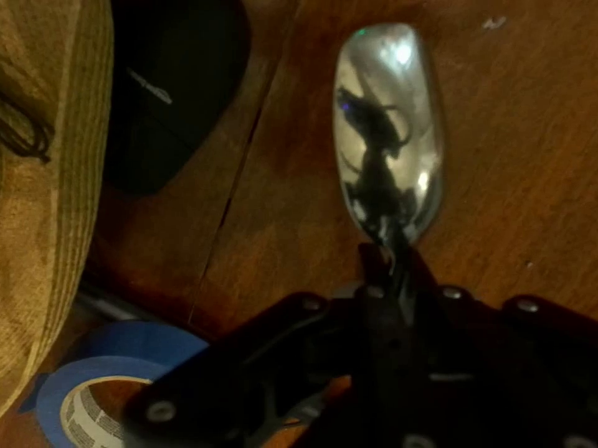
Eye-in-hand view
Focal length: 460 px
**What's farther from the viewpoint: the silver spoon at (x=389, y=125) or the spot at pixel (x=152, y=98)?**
the spot at pixel (x=152, y=98)

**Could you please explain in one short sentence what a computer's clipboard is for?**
It temporarily holds copied or cut data so that you can paste it elsewhere.

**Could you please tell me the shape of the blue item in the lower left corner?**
Round, like a ring

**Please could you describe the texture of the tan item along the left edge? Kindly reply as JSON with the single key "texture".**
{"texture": "woven"}

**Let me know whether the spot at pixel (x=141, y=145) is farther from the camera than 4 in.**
yes

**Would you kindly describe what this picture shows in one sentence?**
A black robotic gripper is at a shiny metal spoon over a brown wooden surface, with a roll of blue tape, a woven tan item and a dark object off to the left.

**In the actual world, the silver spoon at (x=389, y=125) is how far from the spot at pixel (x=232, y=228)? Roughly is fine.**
around 5 in

